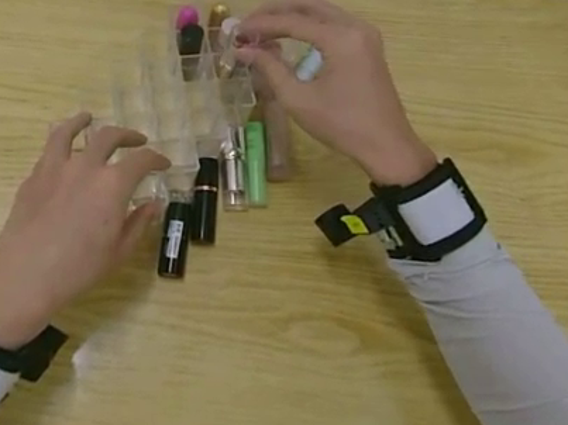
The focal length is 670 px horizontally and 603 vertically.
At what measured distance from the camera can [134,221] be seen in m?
0.469

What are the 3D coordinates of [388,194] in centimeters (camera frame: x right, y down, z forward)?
(6.8, -1.5, 47.7)

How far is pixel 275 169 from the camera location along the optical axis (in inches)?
23.07

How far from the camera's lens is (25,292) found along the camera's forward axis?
0.381 meters

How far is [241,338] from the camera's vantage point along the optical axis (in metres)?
0.550

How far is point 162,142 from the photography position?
55.8 centimetres

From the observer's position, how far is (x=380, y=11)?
0.671 meters

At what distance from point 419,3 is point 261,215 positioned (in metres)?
0.303

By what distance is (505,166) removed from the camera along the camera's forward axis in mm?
644

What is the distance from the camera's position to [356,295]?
1.898 feet

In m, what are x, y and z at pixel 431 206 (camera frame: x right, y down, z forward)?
(0.092, -0.007, 0.462)

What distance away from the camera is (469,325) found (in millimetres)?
483

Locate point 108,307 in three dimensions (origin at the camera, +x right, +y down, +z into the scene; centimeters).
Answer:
(-13.7, 8.3, 53.4)
